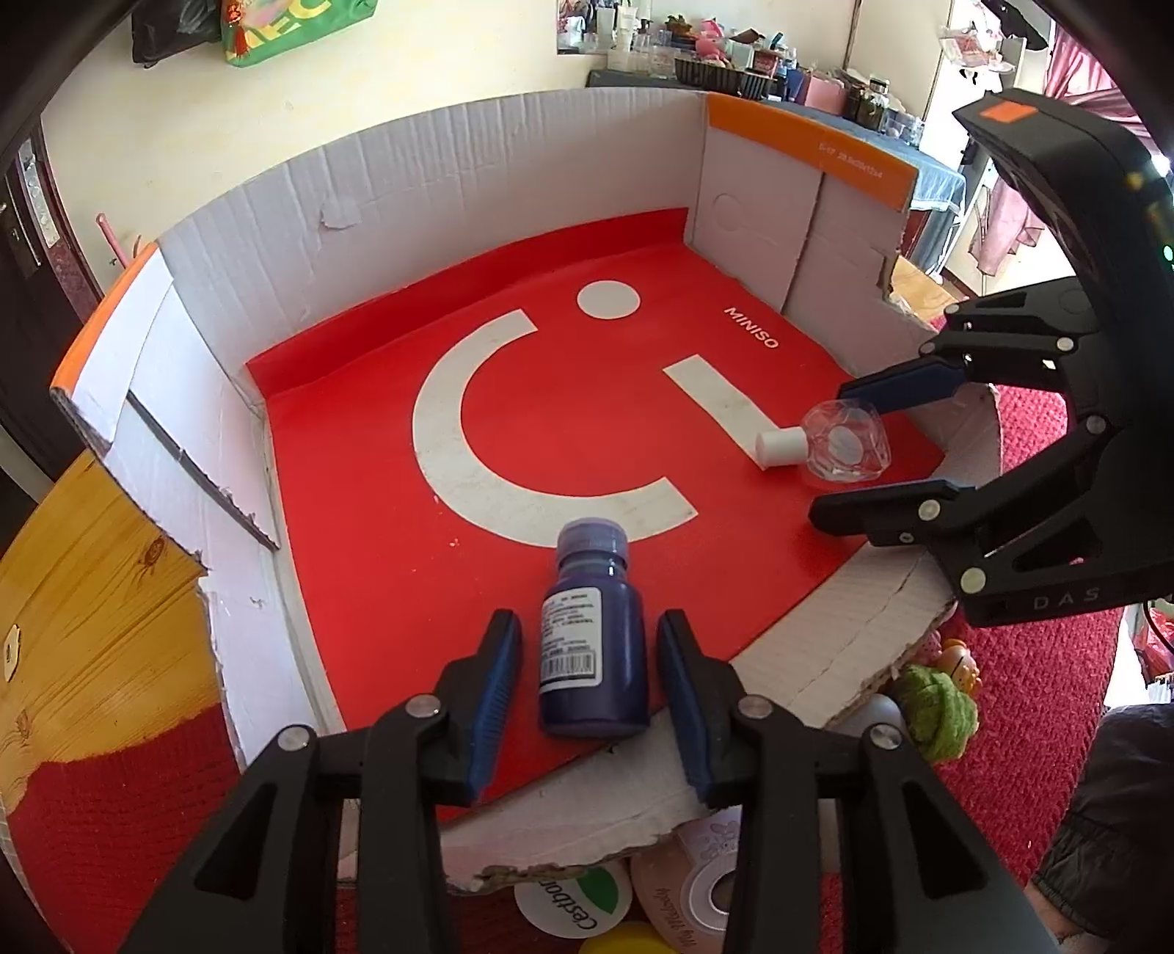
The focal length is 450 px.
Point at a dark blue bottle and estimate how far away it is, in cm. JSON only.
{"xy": [593, 677], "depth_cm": 9.4}
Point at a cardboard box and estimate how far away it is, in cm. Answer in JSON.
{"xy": [797, 210], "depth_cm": 16.8}
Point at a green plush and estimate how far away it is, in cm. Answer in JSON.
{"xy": [939, 713], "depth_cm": 9.5}
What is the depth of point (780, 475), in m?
0.160
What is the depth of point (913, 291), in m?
0.269
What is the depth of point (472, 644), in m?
0.128
